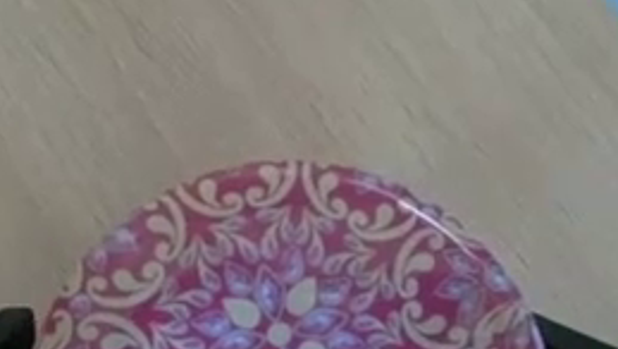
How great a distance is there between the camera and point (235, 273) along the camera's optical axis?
87 mm

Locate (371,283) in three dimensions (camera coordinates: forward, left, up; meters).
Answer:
(0.089, -0.007, -0.012)

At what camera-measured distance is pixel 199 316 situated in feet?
0.28

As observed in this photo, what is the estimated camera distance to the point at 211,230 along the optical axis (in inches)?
3.46

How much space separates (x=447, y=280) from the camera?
0.09m

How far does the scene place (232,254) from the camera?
87 millimetres

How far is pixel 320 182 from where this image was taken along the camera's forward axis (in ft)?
0.30

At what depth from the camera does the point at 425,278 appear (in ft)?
0.29

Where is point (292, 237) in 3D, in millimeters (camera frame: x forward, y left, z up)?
(89, 2, -7)

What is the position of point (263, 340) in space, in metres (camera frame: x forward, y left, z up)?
(0.086, 0.005, -0.018)

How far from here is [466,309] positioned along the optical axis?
3.52 inches

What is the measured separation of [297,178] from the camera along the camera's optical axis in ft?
0.30
